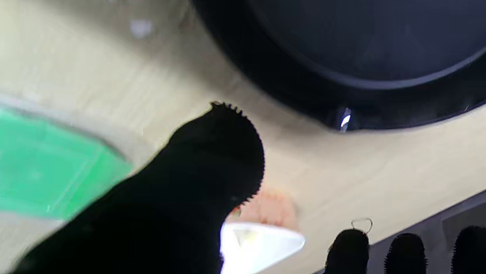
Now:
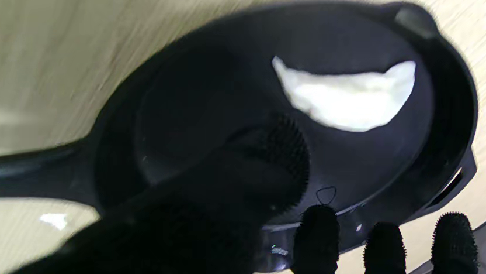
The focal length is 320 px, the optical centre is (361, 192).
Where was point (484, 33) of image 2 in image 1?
out of view
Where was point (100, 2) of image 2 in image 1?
out of view
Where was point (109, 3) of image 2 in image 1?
out of view
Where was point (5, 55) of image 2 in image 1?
out of view
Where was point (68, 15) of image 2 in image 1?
out of view
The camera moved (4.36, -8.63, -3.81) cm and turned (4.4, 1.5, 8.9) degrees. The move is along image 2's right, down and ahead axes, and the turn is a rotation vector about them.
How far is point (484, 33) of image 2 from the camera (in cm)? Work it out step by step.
In image 1: out of view, so can't triangulate
Depth ≈ 20.1 cm
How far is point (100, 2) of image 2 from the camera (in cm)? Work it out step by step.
In image 1: out of view, so can't triangulate
Depth ≈ 12.1 cm
